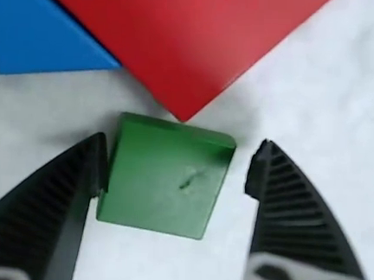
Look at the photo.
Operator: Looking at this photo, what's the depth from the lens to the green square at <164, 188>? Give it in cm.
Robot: The green square at <164, 188> sits about 12.0 centimeters away.
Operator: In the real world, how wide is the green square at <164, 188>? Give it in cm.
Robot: Just about 3.5 centimeters.
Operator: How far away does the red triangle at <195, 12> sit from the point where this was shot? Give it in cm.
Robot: About 10.4 centimeters from the camera.
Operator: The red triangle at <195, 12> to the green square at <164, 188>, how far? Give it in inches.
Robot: About 2.1 inches.
